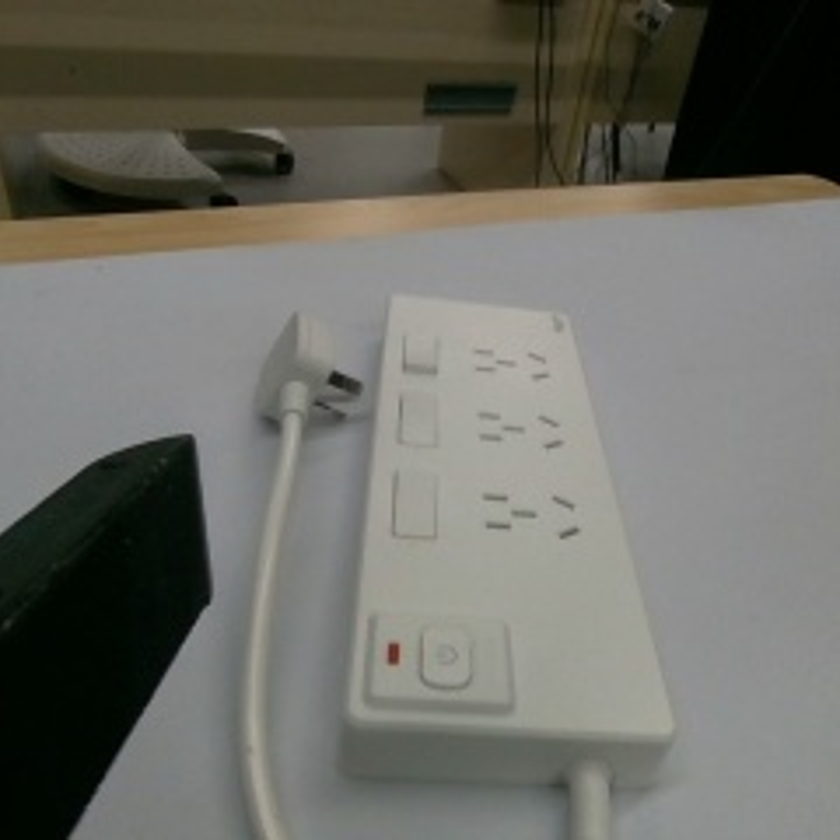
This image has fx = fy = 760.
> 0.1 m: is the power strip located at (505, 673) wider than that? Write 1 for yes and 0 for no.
0
